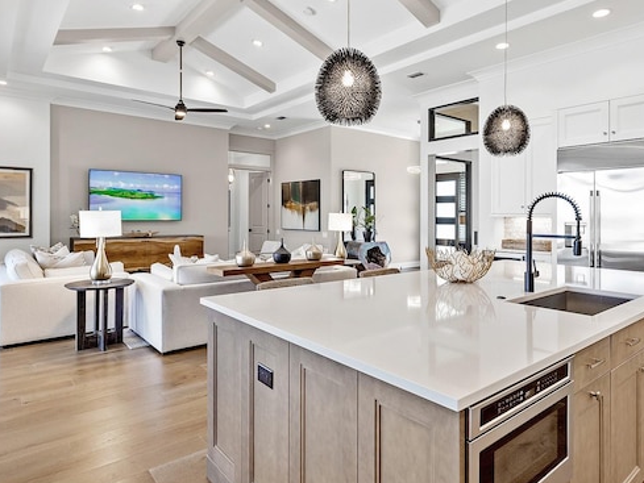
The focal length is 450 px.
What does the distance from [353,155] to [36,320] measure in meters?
6.41

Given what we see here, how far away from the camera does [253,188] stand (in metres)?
11.0

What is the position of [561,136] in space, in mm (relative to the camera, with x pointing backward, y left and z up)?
(-4688, -2600, 1143)

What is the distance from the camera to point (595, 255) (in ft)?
14.2

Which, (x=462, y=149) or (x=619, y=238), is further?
(x=462, y=149)

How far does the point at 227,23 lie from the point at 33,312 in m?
4.21

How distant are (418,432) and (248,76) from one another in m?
6.97

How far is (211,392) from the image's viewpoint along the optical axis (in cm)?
217

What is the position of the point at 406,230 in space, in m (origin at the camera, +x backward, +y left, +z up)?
(-10.31, -1.96, 0.25)

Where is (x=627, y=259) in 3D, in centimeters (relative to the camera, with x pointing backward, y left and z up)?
(-419, -294, -18)

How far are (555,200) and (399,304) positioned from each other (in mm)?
3807

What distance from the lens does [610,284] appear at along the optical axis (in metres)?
2.55

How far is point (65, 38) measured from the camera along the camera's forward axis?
5.80m

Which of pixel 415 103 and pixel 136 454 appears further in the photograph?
pixel 415 103

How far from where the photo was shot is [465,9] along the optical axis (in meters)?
4.31

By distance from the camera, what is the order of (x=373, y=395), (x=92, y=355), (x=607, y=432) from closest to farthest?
(x=373, y=395), (x=607, y=432), (x=92, y=355)

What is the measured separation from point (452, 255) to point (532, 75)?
3.76 m

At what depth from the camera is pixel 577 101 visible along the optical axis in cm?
477

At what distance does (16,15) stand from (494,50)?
501 cm

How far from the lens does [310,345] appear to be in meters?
1.47

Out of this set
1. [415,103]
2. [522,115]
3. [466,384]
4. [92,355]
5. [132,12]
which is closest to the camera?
[466,384]

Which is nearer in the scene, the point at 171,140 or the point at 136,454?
the point at 136,454

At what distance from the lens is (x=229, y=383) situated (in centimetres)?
201
